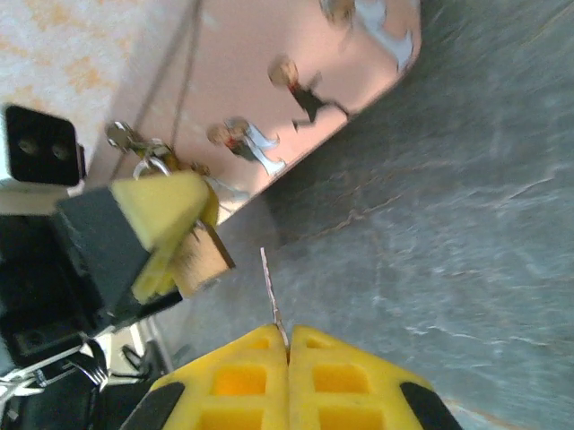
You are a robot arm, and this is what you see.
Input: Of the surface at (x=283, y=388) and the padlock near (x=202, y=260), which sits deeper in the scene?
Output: The padlock near (x=202, y=260)
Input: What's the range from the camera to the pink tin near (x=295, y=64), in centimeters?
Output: ~12.9 centimeters
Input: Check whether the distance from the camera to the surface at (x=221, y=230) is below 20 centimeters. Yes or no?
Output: No
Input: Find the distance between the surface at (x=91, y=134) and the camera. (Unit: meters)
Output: ~0.578 meters
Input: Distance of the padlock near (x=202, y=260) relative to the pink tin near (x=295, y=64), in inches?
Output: ~3.7 inches
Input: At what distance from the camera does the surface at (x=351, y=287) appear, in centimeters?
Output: ~20.5 centimeters
